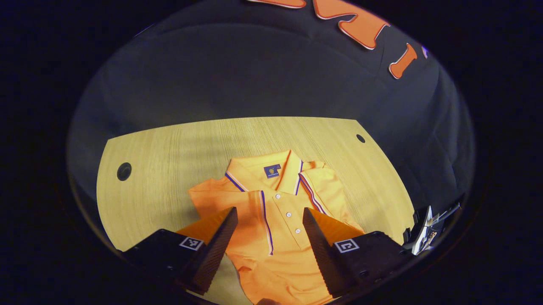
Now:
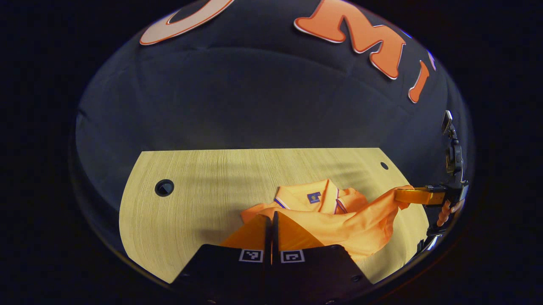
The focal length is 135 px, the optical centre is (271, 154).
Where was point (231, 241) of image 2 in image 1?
on the gripper
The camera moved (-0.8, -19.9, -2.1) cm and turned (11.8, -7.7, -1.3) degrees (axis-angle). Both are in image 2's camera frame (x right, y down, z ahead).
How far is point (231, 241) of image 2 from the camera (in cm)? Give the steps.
In image 1: it moves with the camera, so can't triangulate
Depth ≈ 7.9 cm
